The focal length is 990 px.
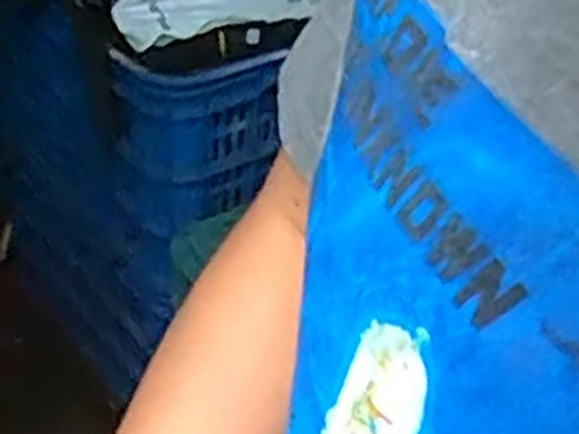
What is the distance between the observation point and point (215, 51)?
3.607 feet

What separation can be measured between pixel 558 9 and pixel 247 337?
198mm

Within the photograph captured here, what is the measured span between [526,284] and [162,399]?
0.20m

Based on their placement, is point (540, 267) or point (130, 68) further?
point (130, 68)

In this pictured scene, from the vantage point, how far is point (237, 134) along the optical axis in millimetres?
1108

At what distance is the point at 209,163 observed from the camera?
1.11 m

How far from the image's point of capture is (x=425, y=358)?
20.9 cm

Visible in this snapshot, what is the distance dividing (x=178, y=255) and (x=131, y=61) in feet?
0.75

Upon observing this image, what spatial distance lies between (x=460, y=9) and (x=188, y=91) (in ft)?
2.77

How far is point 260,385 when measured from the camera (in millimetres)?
360

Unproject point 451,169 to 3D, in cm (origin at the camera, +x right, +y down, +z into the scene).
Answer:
(3.4, -1.0, 21.4)

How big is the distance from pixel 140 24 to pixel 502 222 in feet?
3.08

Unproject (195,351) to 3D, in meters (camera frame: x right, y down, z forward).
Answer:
(-0.036, 0.051, 0.374)

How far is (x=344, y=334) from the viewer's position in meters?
0.23

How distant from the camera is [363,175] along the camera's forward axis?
235 mm

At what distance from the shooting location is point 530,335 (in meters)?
0.20

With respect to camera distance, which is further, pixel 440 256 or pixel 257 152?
pixel 257 152

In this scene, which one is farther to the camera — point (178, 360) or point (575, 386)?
point (178, 360)

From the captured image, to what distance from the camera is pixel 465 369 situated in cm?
20.1

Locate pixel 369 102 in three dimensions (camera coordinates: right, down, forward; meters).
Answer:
(0.019, -0.028, 0.242)

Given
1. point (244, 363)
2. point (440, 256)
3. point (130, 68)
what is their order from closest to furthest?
1. point (440, 256)
2. point (244, 363)
3. point (130, 68)

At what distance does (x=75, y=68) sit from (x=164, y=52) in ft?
0.60

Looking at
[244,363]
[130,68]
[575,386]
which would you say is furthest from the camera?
[130,68]
